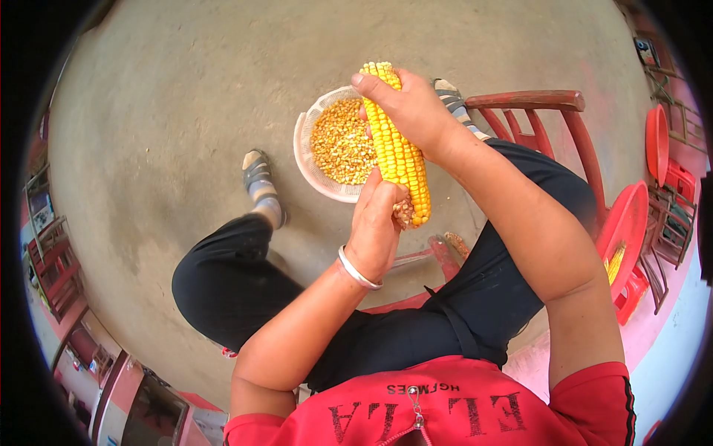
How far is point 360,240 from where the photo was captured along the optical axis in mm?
210

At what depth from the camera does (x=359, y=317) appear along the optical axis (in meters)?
0.424

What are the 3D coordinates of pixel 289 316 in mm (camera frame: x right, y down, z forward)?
(-89, 97, 229)

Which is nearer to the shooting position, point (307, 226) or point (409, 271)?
point (307, 226)

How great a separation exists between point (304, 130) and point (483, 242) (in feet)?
1.525

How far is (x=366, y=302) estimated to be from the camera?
0.834 metres

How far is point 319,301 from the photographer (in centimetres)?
22.2

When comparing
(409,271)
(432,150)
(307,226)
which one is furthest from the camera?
(409,271)

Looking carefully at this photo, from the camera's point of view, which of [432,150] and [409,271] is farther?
[409,271]

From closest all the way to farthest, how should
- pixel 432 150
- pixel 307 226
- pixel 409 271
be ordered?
pixel 432 150
pixel 307 226
pixel 409 271

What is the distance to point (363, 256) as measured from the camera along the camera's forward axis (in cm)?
21.3

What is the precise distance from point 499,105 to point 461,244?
47.5 centimetres

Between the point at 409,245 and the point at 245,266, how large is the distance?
0.551 m

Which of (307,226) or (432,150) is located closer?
(432,150)

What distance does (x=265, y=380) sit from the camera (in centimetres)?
20.5

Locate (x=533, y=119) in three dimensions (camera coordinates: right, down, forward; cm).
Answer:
(35.0, -23.3, 35.1)

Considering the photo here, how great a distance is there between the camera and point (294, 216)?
0.668 m

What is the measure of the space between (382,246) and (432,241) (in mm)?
532

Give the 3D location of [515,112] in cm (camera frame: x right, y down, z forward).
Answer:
(34.5, -27.6, 40.5)

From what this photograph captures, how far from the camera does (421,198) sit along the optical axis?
0.237m

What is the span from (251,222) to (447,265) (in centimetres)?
49.2

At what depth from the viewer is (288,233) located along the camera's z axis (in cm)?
68.4

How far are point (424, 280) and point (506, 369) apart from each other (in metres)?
1.026
